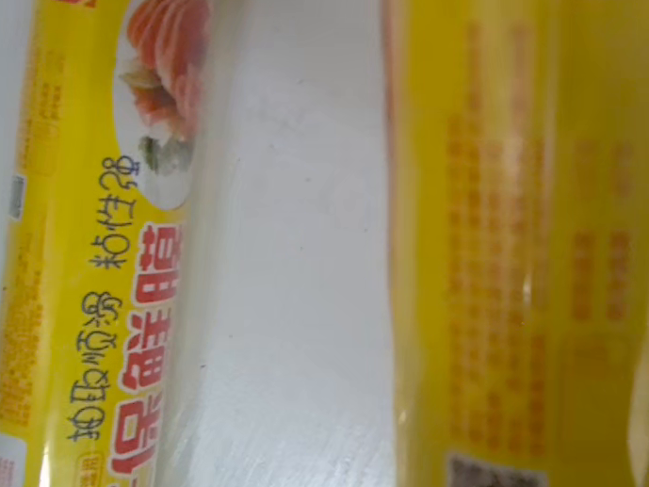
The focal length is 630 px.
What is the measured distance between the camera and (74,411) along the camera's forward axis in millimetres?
191

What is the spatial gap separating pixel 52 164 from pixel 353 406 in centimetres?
10.9

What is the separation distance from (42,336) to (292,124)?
0.273ft

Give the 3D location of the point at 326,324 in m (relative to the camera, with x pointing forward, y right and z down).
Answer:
(0.221, 0.003, 0.025)

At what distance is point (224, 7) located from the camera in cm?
21.1

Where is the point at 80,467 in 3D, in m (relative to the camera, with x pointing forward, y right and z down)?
(0.194, -0.057, 0.053)

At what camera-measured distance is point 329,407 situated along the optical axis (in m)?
0.225

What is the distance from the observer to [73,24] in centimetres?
17.9

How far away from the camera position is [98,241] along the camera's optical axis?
0.610 feet

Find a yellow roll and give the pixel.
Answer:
(551, 147)

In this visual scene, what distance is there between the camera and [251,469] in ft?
0.755

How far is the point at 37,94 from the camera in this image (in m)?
0.185

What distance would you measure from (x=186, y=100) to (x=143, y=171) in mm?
21

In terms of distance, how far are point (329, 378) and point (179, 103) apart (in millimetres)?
93

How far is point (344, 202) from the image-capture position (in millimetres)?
215
